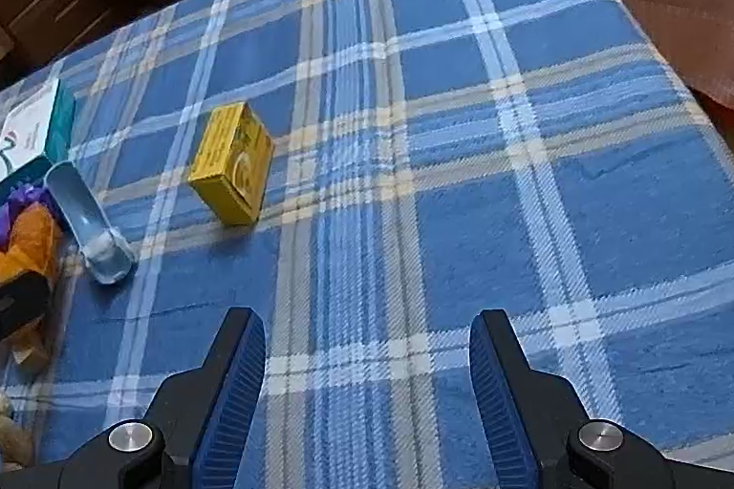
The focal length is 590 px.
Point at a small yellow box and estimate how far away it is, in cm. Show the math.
Pixel: (228, 175)
Endpoints: (219, 217), (242, 103)
Size in the image = √((242 - 219)² + (217 - 103)²) = 116 px
Physical size ≈ 4.5 cm
Depth = focal length × physical size / size in the image = 590 × 4.5 / 116 = 22.9 cm
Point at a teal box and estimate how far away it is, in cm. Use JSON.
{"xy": [37, 127], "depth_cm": 30.3}
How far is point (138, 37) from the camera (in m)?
0.382
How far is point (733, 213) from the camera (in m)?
0.154
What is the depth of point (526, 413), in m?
0.085
